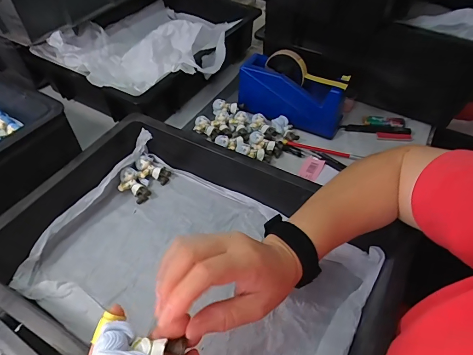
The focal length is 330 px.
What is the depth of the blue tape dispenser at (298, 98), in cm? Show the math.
Opposite edges: (238, 79), (342, 114)
Physical size ≈ 19.9 cm
Size in pixels = √((342 - 238)² + (114 - 79)²) = 110 px
Depth = focal length · physical size / size in pixels = 330 · 19.9 / 110 = 59.7 cm
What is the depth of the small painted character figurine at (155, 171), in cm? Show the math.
Opposite edges: (137, 159), (166, 182)
Physical size ≈ 6.3 cm
Size in pixels = √((166 - 137)² + (182 - 159)²) = 37 px
Depth = focal length · physical size / size in pixels = 330 · 6.3 / 37 = 56.2 cm
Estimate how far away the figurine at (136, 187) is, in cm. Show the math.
Opposite edges: (120, 173), (150, 194)
Physical size ≈ 6.0 cm
Size in pixels = √((150 - 120)² + (194 - 173)²) = 37 px
Depth = focal length · physical size / size in pixels = 330 · 6.0 / 37 = 53.5 cm
